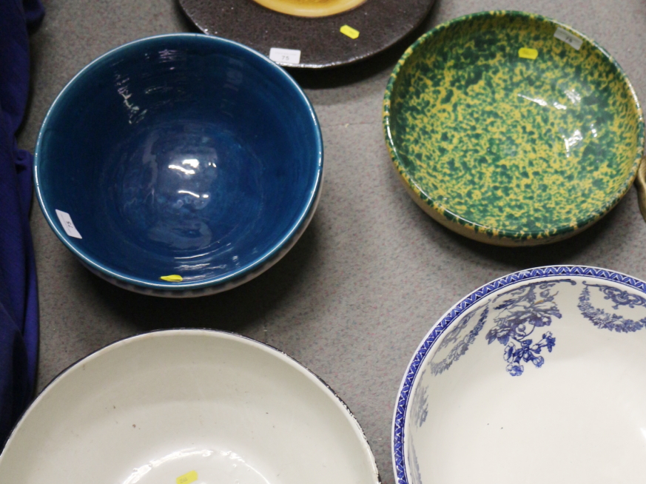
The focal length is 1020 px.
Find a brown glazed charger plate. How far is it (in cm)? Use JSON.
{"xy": [292, 30], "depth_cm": 122.0}
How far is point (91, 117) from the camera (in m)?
1.110
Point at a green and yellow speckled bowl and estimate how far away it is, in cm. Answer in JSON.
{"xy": [511, 126], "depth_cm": 122.8}
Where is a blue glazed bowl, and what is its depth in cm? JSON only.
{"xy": [180, 165], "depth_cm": 115.7}
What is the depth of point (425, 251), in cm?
117.8
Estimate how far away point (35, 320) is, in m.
1.106
